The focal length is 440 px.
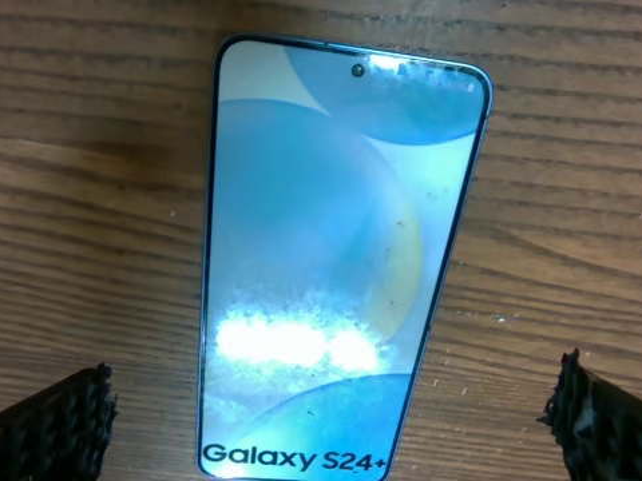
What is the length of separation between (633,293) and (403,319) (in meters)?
0.087

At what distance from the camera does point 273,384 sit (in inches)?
5.98

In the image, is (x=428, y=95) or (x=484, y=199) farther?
(x=484, y=199)

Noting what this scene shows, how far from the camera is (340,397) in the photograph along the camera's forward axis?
15.5 cm

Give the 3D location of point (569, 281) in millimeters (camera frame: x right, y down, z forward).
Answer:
(87, 14, 152)

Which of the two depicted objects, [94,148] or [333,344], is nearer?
[94,148]

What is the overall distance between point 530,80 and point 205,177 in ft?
0.327

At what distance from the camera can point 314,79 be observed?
0.114 meters

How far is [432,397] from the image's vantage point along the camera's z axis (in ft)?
0.554

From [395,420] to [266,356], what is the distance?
56mm

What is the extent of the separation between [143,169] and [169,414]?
0.309 ft

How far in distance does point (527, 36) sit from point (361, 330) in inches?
3.97

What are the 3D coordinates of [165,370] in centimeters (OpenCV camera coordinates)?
(-5.6, 4.7, 15.6)

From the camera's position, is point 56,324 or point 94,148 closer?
point 94,148

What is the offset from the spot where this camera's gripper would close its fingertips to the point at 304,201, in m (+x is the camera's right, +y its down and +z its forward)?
(-0.004, -0.045, 0.031)

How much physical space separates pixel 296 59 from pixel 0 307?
0.125m

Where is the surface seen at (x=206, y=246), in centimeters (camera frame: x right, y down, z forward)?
(-3.4, 0.2, 13.0)

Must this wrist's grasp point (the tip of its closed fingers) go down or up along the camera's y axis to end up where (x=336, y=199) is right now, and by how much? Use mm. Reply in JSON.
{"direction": "up", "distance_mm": 46}

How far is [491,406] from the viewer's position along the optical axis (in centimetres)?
17.2

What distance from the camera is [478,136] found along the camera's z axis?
12.2cm

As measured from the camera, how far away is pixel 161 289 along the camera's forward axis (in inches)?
5.65

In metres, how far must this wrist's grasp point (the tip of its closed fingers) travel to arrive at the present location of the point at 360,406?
0.070

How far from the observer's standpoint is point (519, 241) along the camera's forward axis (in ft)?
0.476

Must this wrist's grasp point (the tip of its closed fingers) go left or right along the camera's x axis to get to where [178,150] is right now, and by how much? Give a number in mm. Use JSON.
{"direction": "left", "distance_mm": 40}

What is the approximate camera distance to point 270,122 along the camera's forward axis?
0.385 ft
